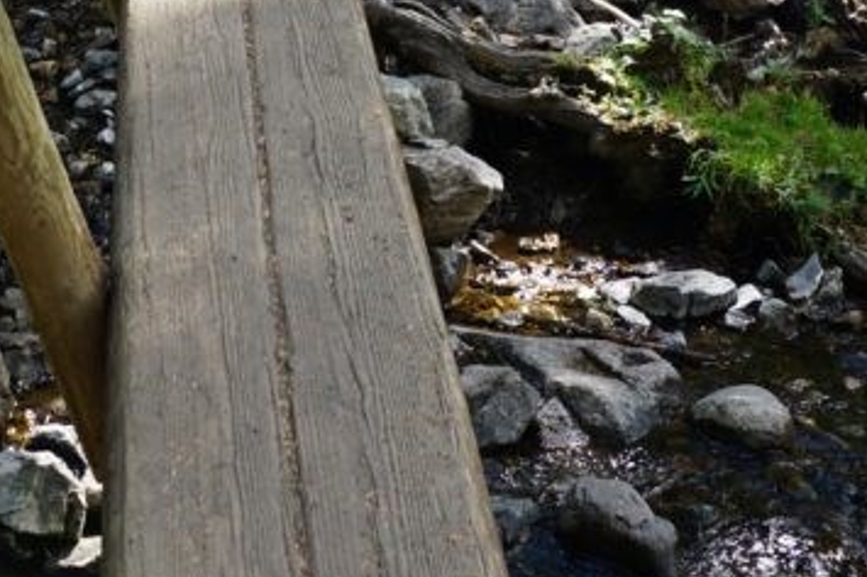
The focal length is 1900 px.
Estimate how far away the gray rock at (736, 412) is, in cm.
516.8
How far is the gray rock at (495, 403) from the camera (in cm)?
504.3
